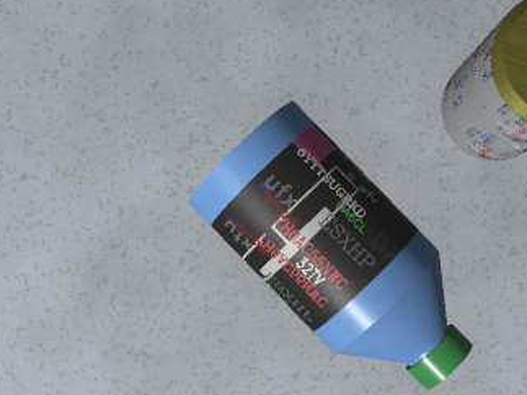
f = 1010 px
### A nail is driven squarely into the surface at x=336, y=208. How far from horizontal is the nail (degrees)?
69

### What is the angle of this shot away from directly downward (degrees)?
4

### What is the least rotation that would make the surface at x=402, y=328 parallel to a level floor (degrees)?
39

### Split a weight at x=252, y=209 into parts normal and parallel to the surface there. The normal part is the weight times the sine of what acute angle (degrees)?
63

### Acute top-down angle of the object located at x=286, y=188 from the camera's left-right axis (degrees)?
46

